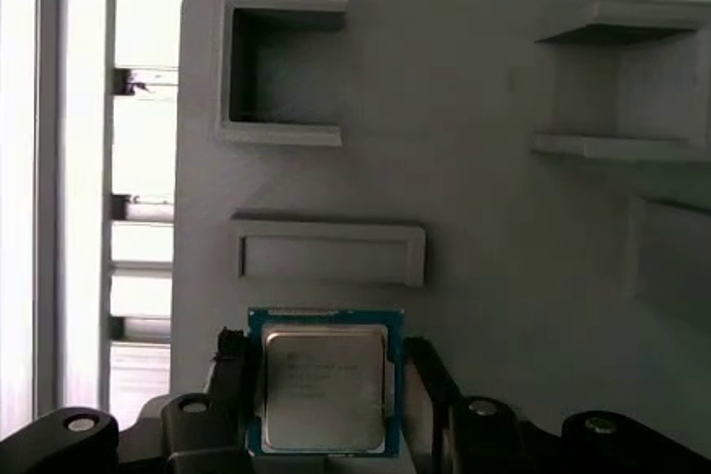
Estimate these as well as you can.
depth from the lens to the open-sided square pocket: 19.6 cm
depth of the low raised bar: 19.0 cm
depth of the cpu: 15.4 cm
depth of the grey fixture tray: 19.9 cm
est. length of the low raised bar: 5.6 cm
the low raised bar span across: 1.8 cm
